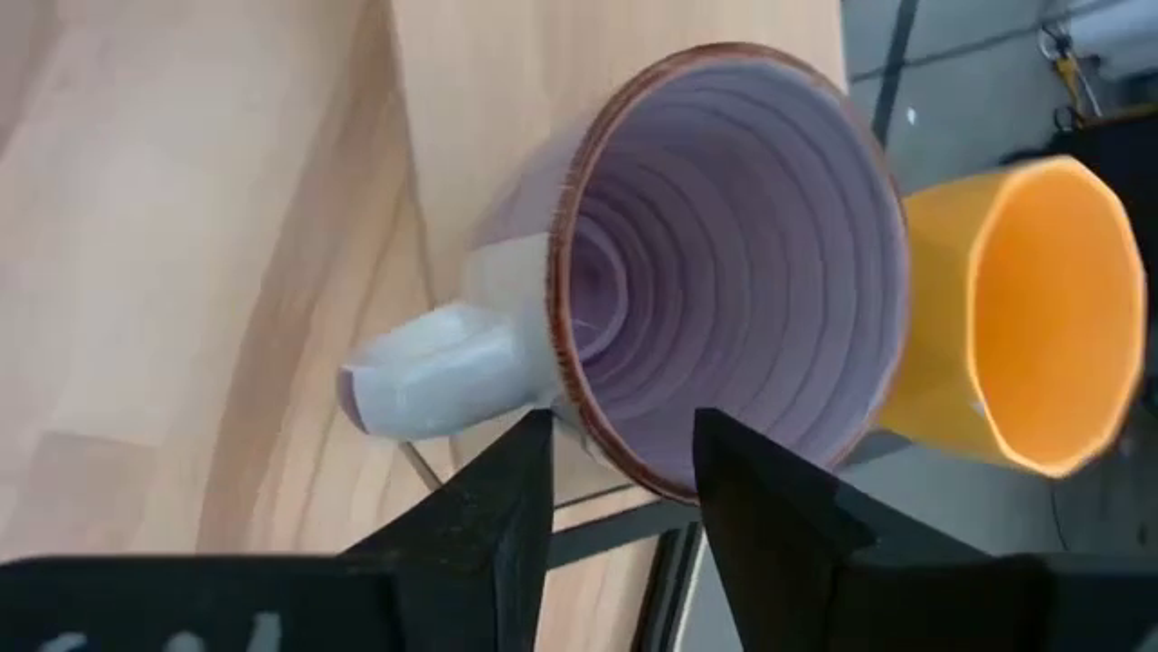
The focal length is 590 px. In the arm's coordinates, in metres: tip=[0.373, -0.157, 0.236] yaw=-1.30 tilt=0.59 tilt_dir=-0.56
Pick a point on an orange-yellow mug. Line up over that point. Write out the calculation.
Orange-yellow mug: at (1015, 379)
Where the gripper would land: (400, 373)
Error right in the image ≈ 0.152 m
Error up in the image ≈ 0.005 m
Image right, in the arm's axes = (cos(yaw), sin(yaw)) = (cos(-1.30), sin(-1.30)) = (0.267, -0.964)
Image up, in the arm's axes = (-sin(yaw), cos(yaw)) = (0.964, 0.267)
Move = error right × image right + error up × image up = 0.152 × (0.267, -0.964) + 0.005 × (0.964, 0.267) = (0.045, -0.145) m
Goal = tip + move = (0.373, -0.157) + (0.045, -0.145) = (0.418, -0.302) m
Distance to move = √(0.045² + (-0.145)²) = 0.152 m
Lined up already (within 0.02 m)? 0.152 ≥ 0.02, so no
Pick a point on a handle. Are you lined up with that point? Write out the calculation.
Handle: at (440, 373)
Where the gripper would land: (400, 373)
Error right in the image ≈ -0.031 m (measured in the arm's xy plane; from this camera angle, the point appears right of the landing spot)
Error up in the image ≈ 0.011 m
Image right, in the arm's axes = (cos(yaw), sin(yaw)) = (cos(-1.30), sin(-1.30)) = (0.267, -0.964)
Image up, in the arm's axes = (-sin(yaw), cos(yaw)) = (0.964, 0.267)
Move = error right × image right + error up × image up = -0.031 × (0.267, -0.964) + 0.011 × (0.964, 0.267) = (0.002, 0.033) m
Goal = tip + move = (0.373, -0.157) + (0.002, 0.033) = (0.375, -0.124) m
Distance to move = √(0.002² + 0.033²) = 0.033 m
Lined up (within 0.02 m)? 0.033 ≥ 0.02, so no
